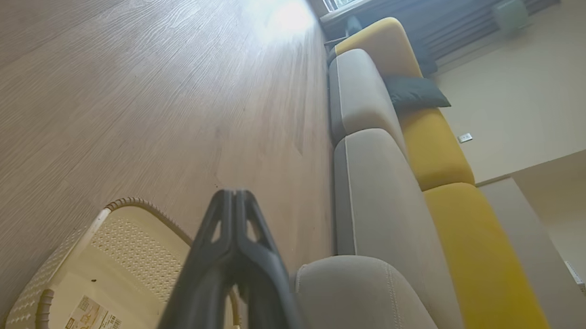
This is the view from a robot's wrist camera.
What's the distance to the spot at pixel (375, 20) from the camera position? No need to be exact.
3.58 meters
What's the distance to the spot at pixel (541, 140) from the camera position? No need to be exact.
2.48 meters
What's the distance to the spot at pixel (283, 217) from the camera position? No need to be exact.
1.17 meters
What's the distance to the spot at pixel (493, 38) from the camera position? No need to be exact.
3.61 meters
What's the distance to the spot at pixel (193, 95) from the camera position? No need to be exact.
0.94 meters
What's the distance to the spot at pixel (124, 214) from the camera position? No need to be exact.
0.46 meters
